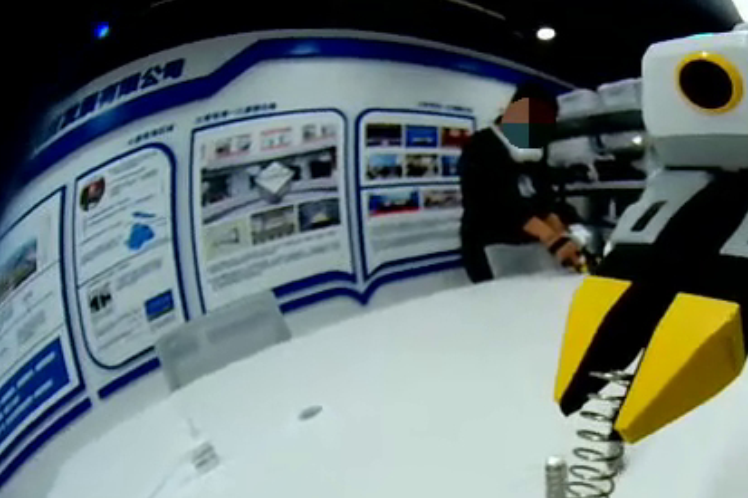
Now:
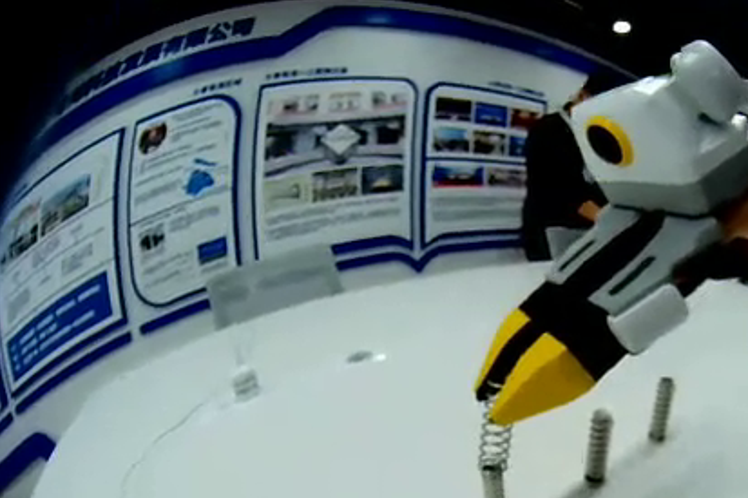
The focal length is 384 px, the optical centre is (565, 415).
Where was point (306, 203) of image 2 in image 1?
[247, 247]
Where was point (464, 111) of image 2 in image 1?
[394, 135]
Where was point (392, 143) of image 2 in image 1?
[325, 177]
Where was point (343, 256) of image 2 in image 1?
[286, 297]
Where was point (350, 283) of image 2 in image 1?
[297, 326]
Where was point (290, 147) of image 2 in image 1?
[226, 191]
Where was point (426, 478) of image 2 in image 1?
out of view
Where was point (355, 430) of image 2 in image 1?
[318, 495]
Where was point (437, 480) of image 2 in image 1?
out of view
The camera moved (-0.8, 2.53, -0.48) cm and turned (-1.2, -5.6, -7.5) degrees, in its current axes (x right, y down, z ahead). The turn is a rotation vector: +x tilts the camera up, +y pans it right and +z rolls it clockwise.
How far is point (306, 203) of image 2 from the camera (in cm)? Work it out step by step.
Match in image 1: (247, 247)
Lens distortion: too large to triangulate
Depth ≈ 143.9 cm
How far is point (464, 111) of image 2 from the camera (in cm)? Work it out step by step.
Match in image 1: (394, 135)
Lens distortion: too large to triangulate
Depth ≈ 177.1 cm
